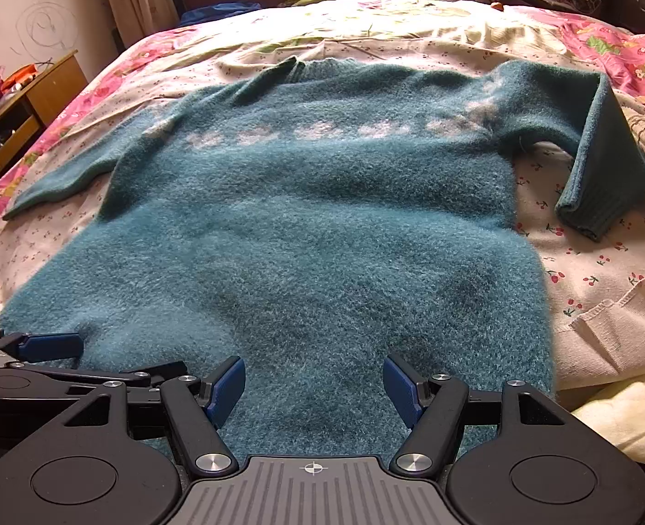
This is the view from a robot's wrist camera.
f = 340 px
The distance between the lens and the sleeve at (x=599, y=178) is 225 millimeters.
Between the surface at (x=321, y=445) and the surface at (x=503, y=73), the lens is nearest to the surface at (x=321, y=445).
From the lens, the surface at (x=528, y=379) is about 140 millimeters away.
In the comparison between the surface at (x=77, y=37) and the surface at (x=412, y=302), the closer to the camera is the surface at (x=412, y=302).
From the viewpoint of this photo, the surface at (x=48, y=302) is 225 millimeters away.
